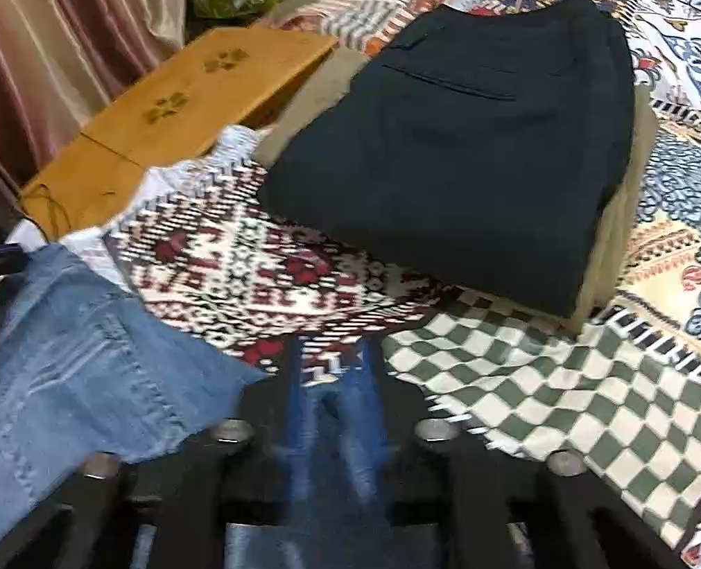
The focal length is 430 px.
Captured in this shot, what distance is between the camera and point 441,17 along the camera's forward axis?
329 millimetres

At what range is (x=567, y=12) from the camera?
0.858 feet

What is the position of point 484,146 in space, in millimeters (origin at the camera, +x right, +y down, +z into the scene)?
(84, -84, 247)

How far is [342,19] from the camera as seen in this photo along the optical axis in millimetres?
696

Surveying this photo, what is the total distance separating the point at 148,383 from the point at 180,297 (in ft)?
0.304

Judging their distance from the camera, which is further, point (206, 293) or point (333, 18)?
point (333, 18)

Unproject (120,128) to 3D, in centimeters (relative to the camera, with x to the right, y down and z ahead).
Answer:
(-38.0, -25.4, 60.1)

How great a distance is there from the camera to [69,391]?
0.214 meters

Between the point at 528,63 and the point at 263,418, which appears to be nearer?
the point at 263,418

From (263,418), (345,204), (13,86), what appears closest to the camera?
(263,418)

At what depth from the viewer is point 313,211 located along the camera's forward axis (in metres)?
0.293

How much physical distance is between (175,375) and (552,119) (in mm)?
269

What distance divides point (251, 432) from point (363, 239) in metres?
0.198

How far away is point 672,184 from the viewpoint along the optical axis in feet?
0.708

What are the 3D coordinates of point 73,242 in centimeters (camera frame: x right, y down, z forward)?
(-23.7, -3.1, 31.1)

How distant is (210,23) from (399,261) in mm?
1645

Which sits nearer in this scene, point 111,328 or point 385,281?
point 111,328

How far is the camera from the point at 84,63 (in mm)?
1073

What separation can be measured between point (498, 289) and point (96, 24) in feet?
4.952

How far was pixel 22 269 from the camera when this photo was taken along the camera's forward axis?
249mm

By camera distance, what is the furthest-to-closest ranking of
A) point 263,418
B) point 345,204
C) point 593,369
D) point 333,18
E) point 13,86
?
point 13,86
point 333,18
point 345,204
point 593,369
point 263,418

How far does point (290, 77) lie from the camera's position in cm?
56.0
